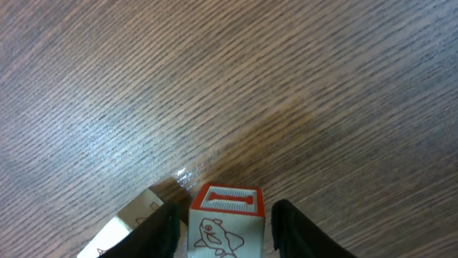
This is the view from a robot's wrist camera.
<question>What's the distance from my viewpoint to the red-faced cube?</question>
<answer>8.9 cm</answer>
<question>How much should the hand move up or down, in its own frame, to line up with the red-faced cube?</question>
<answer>up: 0.5 cm</answer>
